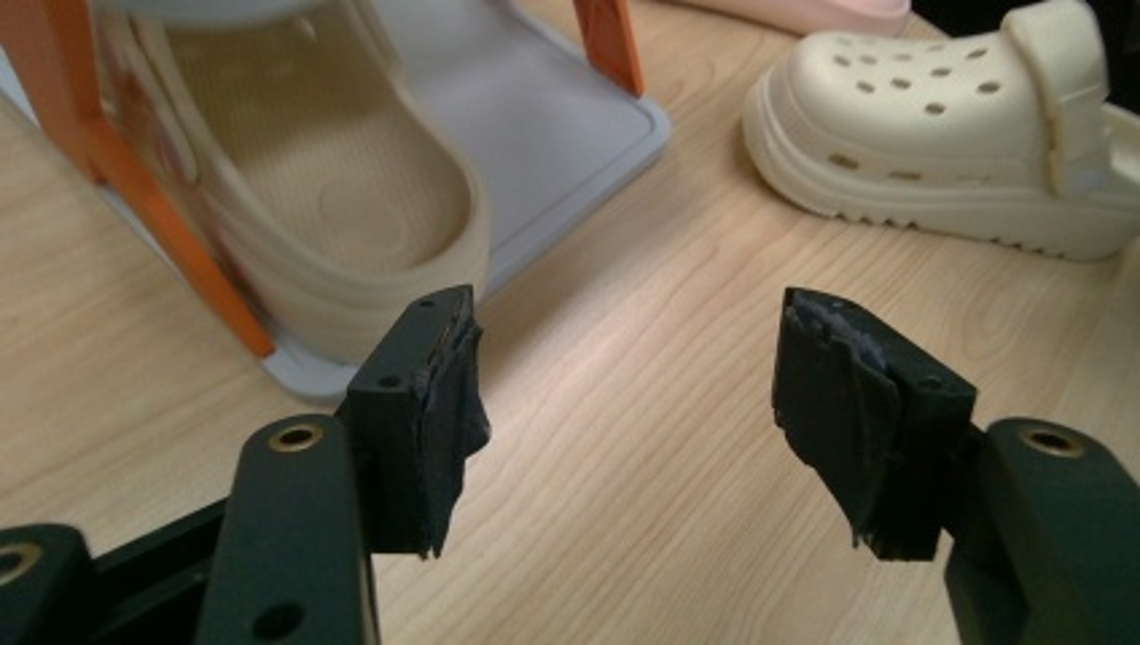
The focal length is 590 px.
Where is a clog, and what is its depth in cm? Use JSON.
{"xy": [329, 194], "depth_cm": 22.3}
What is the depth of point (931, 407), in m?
0.07
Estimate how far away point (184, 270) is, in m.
0.20
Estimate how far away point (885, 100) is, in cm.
28.6
